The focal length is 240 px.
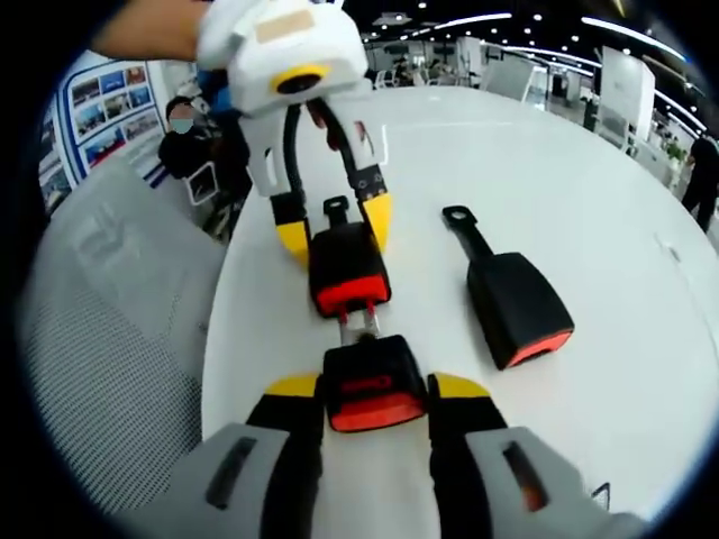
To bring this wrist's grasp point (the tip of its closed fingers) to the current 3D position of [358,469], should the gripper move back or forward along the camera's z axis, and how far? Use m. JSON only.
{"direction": "back", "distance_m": 0.027}

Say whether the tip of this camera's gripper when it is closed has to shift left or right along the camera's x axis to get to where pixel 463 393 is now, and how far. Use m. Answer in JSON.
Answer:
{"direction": "right", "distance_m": 0.036}

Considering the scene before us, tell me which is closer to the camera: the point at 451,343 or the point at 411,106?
the point at 451,343

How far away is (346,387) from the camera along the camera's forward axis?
0.106 metres

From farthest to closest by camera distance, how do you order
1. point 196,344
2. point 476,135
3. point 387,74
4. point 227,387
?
point 387,74 > point 476,135 > point 196,344 > point 227,387

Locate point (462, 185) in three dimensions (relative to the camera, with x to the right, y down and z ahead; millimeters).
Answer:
(112, -108, 256)

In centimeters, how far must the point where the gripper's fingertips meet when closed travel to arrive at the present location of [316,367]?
4.2

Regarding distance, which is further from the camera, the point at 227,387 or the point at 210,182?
the point at 210,182

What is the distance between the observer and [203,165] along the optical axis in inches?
46.78

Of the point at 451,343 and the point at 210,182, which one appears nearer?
the point at 451,343

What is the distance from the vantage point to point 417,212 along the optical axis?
0.753 feet

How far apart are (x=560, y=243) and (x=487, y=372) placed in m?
0.158

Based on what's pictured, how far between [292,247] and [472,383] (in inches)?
5.79

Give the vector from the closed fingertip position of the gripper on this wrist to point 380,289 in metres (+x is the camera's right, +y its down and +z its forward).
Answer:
(0.003, -0.054, 0.025)

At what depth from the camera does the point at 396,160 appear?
1.057ft

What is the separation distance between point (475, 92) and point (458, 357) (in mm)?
1391

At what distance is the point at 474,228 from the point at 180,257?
0.286 meters

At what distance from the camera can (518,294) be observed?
4.84 inches

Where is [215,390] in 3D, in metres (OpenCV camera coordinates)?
(-0.114, 0.085, 0.136)

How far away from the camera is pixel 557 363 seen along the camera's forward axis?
114 millimetres

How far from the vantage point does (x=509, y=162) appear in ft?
0.962

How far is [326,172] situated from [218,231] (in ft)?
5.283

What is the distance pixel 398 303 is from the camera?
0.166 metres

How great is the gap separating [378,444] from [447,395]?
5.4cm

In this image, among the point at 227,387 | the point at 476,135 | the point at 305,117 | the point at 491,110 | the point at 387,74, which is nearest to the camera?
the point at 227,387

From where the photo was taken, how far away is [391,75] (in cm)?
349.8

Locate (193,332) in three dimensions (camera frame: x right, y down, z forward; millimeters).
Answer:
(-165, 54, 177)
